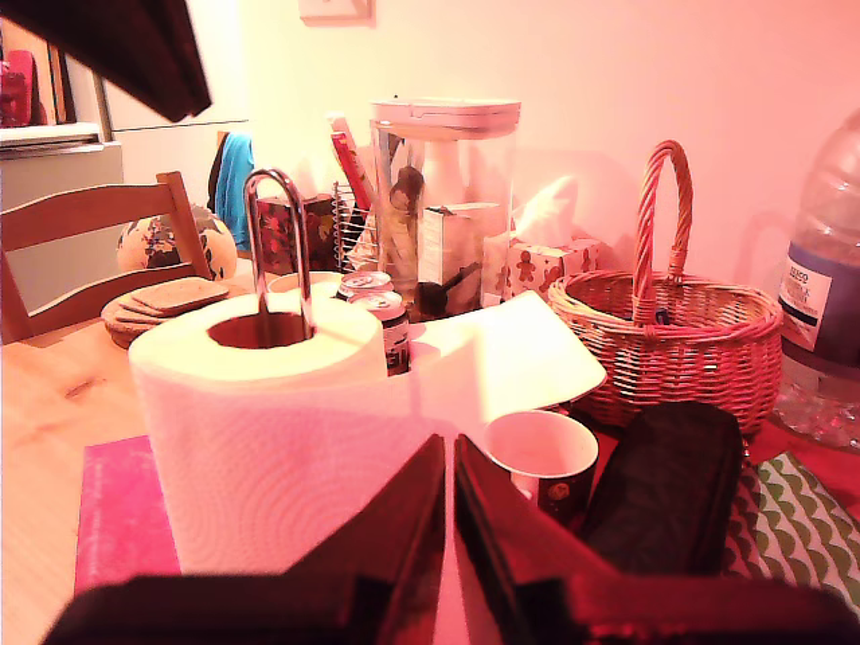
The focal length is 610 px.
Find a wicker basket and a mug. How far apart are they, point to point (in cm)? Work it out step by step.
Wicker basket: pixel (712, 350), depth ≈ 50.9 cm
Mug: pixel (547, 450), depth ≈ 45.0 cm
Gap across the image ≈ 16.5 cm
Depth gap = 50.9 − 45.0 = 5.9 cm
Straight-line distance = √(gap across the image² + depth gap²) = √(16.5² + 5.9²) = 17.5 cm
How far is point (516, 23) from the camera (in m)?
0.740
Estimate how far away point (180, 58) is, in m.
0.197
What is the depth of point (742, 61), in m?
0.618
